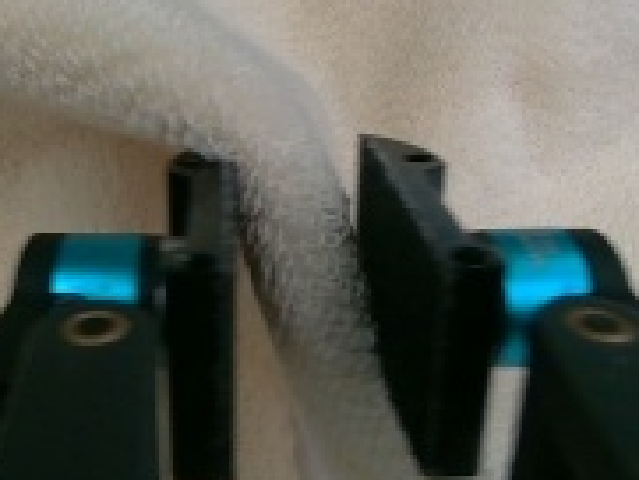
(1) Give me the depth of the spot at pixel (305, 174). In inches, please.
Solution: It's about 4.6 in away.
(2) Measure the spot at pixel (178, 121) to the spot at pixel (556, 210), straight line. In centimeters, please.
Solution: Somewhere around 10.8 cm.
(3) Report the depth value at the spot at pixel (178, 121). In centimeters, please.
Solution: The camera is 11.9 cm from the spot at pixel (178, 121).
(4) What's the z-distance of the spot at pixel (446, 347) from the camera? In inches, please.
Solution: That's 3.3 in.
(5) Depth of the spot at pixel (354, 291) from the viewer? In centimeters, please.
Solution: Around 11.3 cm.
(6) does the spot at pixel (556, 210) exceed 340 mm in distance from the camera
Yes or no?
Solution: No.
